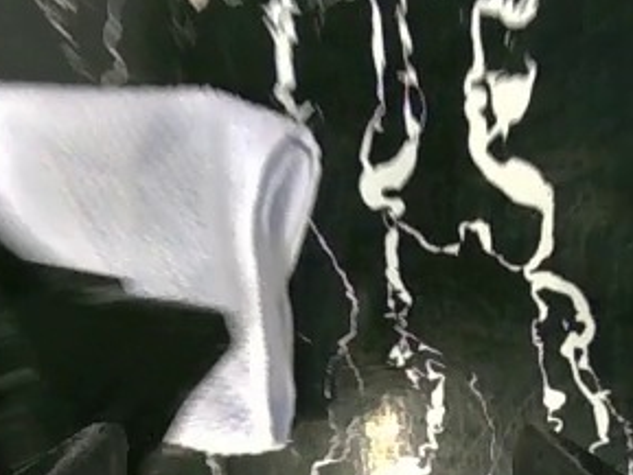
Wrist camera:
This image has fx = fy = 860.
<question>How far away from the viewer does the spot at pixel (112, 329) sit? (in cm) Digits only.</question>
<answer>21.7</answer>
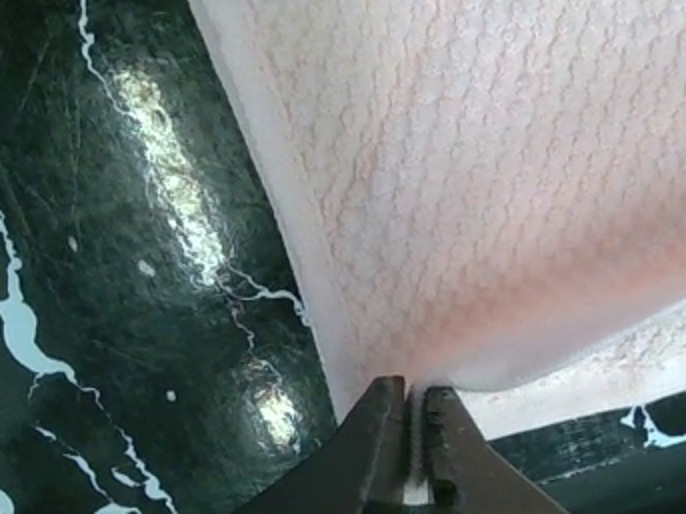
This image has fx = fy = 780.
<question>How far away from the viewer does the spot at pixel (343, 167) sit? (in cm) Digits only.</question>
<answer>15.6</answer>
